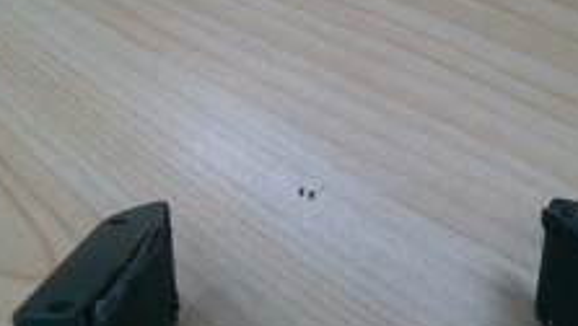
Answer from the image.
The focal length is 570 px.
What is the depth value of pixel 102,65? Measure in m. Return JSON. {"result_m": 0.139}
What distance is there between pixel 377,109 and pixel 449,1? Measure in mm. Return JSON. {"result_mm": 42}
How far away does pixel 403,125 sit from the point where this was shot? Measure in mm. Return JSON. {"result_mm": 127}
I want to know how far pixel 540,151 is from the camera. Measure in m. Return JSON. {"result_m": 0.122}
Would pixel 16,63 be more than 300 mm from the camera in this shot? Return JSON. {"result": false}
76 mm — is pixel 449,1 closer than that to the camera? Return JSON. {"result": false}
